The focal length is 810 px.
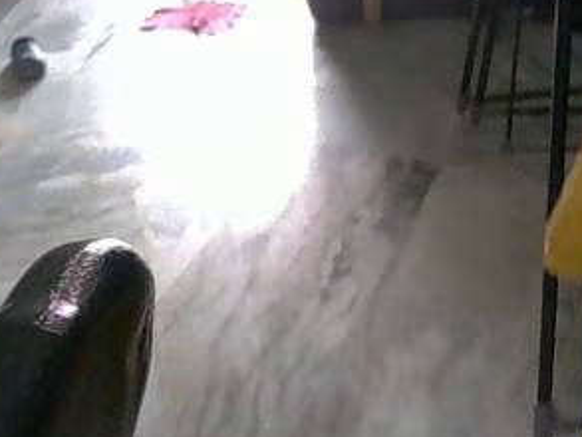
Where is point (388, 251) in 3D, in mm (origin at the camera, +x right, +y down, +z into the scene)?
(155, 52, 1273)

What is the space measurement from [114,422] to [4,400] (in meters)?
0.02

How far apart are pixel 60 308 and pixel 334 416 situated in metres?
0.98

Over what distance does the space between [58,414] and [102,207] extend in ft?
4.61

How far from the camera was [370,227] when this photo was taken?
1.33m

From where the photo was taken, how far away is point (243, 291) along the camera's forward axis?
122.9cm

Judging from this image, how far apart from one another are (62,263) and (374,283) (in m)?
1.15

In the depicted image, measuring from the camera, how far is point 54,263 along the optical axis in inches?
3.52

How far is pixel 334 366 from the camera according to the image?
109.2cm

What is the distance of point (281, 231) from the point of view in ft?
4.39

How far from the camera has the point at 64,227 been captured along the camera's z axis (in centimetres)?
139.7

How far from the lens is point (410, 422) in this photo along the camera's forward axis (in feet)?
3.31

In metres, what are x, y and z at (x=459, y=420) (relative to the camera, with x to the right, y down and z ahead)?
(0.214, 0.256, 1.004)

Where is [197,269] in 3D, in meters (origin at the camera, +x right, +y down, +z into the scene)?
(-0.147, 0.081, 1.281)

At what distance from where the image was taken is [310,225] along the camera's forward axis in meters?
1.35

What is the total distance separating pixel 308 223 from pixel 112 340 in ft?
4.17

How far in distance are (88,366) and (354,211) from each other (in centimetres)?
129.7

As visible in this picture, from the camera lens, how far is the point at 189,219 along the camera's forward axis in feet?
4.54
